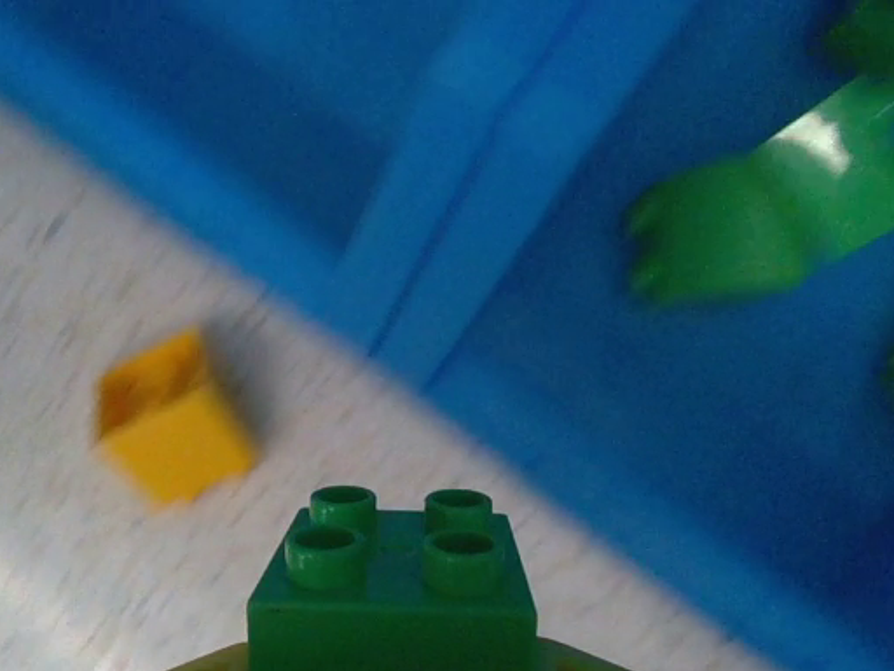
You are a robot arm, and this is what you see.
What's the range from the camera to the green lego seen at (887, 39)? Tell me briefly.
The green lego seen at (887, 39) sits 6.7 in from the camera.

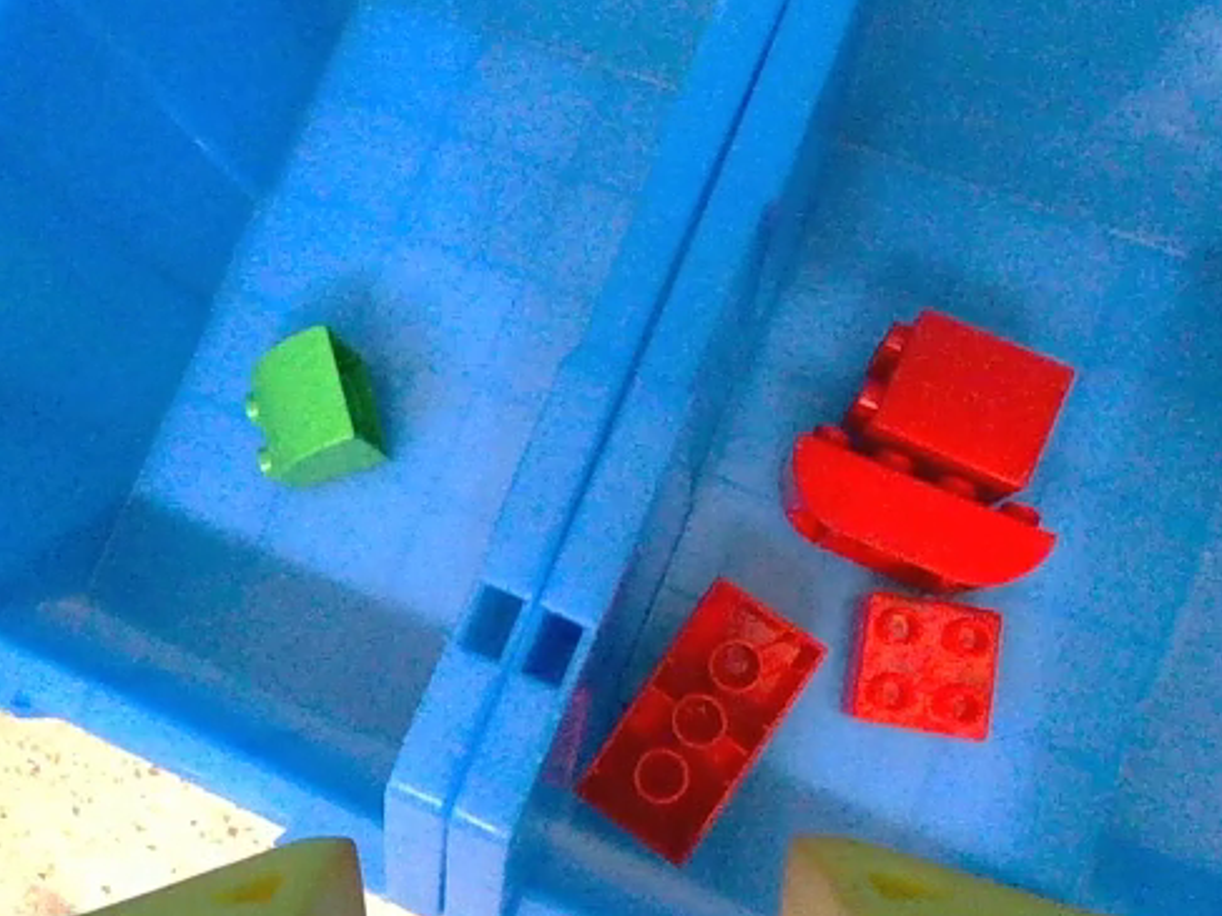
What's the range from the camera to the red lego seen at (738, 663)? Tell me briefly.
The red lego seen at (738, 663) sits 9.6 in from the camera.

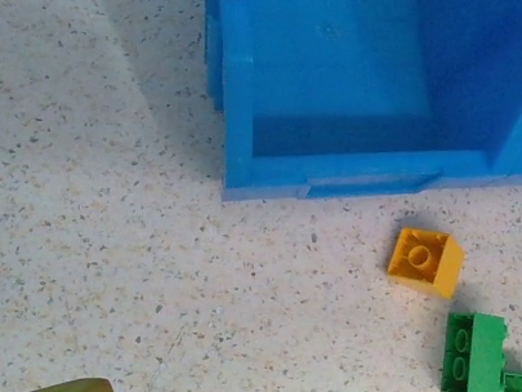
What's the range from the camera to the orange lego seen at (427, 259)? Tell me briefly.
The orange lego seen at (427, 259) sits 11.7 in from the camera.

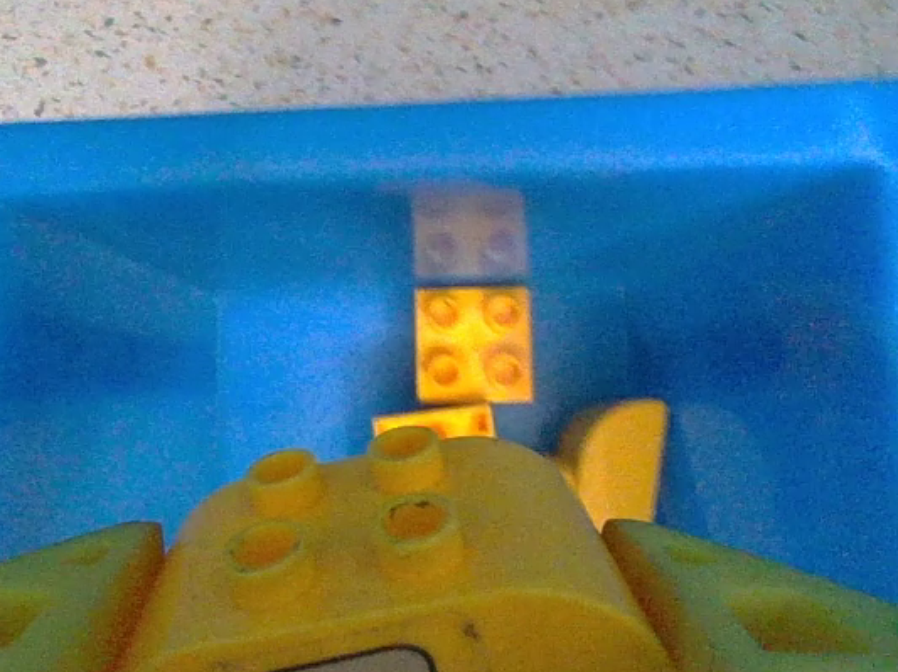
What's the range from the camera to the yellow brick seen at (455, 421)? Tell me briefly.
The yellow brick seen at (455, 421) sits 7.0 in from the camera.

